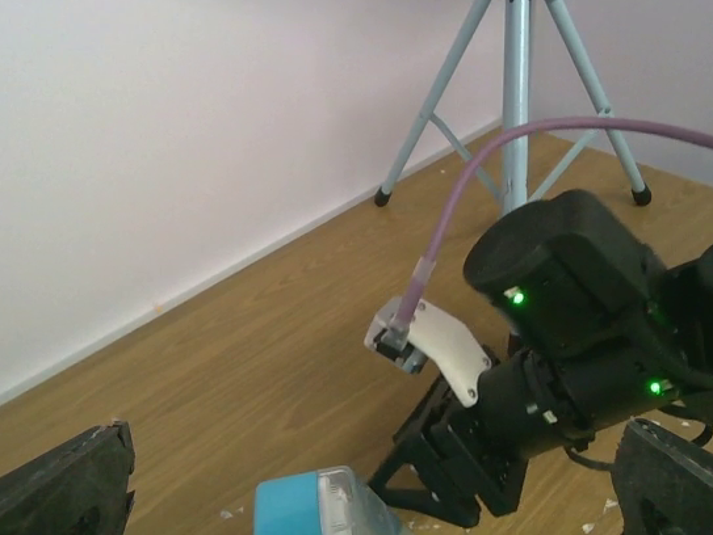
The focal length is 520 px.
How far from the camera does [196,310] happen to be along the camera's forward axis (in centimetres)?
57.7

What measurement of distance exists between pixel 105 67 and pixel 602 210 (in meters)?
0.442

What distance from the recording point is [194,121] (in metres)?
0.542

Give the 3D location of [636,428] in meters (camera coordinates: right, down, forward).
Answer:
(0.048, 0.027, 0.086)

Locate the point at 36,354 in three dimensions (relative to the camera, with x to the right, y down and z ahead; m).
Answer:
(-0.338, 0.092, 0.544)

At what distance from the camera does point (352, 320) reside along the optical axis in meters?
0.531

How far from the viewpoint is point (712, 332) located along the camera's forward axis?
8.60 inches

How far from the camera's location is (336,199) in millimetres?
713

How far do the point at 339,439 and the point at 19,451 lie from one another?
29.5cm

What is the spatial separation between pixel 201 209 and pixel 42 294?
0.183m

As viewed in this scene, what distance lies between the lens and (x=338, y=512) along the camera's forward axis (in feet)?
0.624

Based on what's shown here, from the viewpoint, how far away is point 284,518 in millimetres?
191

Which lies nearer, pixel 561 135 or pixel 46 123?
pixel 46 123

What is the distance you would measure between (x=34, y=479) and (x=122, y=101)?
1.614ft

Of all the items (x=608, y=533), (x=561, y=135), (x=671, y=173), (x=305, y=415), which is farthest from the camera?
(x=561, y=135)

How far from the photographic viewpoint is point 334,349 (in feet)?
1.655

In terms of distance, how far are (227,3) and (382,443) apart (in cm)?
44.2

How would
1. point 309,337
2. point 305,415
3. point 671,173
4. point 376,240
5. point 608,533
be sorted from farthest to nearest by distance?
1. point 671,173
2. point 376,240
3. point 309,337
4. point 305,415
5. point 608,533

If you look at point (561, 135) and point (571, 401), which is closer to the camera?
point (571, 401)

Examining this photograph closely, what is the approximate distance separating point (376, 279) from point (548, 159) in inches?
12.99

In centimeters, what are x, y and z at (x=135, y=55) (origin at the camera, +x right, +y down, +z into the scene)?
(-20.5, -19.7, 48.0)

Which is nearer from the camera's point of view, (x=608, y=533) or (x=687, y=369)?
(x=687, y=369)

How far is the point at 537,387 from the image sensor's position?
274mm
